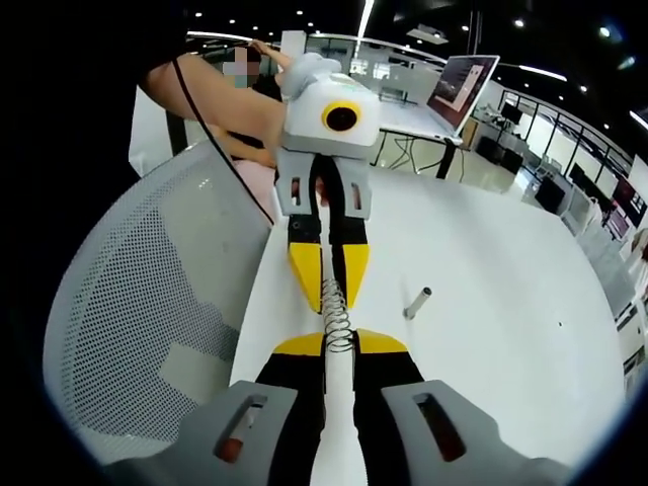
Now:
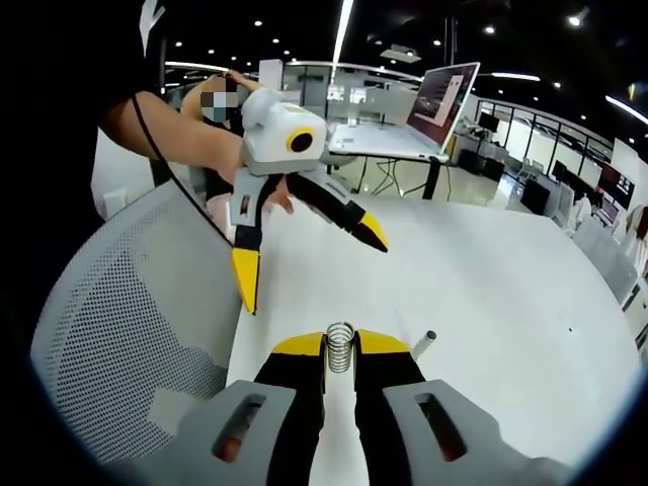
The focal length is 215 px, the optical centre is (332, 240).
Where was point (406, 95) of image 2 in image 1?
[430, 76]
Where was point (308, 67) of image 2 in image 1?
[332, 40]
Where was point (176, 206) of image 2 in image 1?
[212, 166]
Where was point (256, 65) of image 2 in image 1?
[279, 35]
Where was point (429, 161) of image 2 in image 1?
[444, 142]
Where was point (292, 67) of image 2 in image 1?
[315, 39]
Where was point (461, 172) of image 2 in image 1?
[479, 159]
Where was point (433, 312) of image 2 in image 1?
[433, 277]
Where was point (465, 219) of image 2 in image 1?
[474, 201]
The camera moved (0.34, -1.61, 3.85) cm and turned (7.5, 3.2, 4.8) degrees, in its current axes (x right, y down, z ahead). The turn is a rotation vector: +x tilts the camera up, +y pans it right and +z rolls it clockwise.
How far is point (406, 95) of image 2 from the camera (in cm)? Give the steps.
Match in image 1: (430, 76)
Lens distortion: too large to triangulate
Estimated depth ≈ 395.2 cm
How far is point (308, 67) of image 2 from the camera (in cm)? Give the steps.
Match in image 1: (332, 40)
Lens distortion: too large to triangulate
Estimated depth ≈ 381.7 cm
